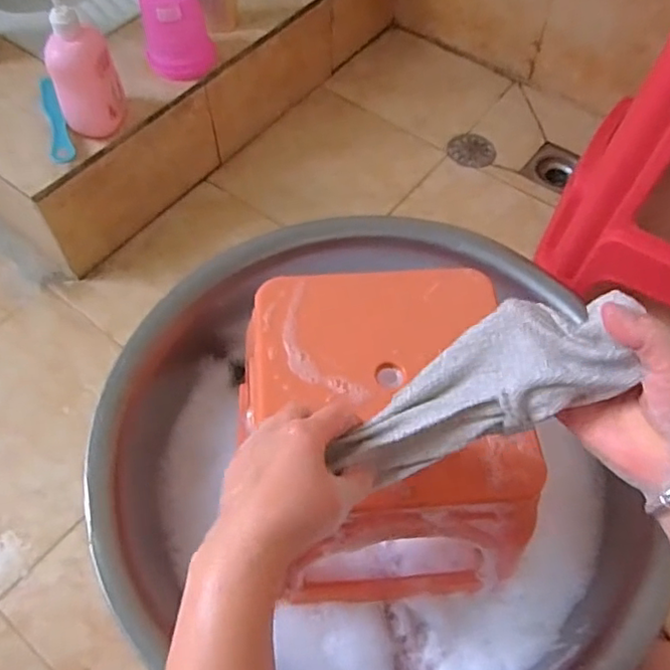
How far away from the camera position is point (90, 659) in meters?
0.619

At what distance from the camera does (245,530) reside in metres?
0.307

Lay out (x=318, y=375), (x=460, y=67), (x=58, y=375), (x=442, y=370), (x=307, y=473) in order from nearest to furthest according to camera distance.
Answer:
(x=307, y=473), (x=442, y=370), (x=318, y=375), (x=58, y=375), (x=460, y=67)

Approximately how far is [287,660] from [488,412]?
0.320 metres

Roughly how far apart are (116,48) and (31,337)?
46.5 cm

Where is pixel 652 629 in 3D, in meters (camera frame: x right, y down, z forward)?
(0.257, 0.239, 0.490)

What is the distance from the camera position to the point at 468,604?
0.598 metres

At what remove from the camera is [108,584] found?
506 millimetres

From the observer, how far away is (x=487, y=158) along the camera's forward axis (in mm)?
1038

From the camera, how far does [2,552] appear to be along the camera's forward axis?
2.217 ft

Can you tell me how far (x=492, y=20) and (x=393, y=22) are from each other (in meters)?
0.214

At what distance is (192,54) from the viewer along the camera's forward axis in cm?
85.2

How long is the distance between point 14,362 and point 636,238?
0.816 m

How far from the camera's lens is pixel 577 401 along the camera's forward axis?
0.358 meters

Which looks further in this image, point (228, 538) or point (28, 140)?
point (28, 140)

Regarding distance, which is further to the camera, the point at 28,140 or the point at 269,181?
the point at 269,181

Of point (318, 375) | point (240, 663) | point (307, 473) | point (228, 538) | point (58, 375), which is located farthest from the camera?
point (58, 375)

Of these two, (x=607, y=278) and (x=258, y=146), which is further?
(x=258, y=146)

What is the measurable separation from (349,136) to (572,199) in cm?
39.6

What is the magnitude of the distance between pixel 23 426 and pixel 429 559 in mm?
521

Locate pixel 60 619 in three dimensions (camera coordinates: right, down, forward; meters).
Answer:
(-0.289, 0.300, 0.637)

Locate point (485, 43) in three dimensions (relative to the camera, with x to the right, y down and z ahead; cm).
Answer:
(28.0, -54.2, 112.4)

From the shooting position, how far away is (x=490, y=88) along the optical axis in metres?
1.110
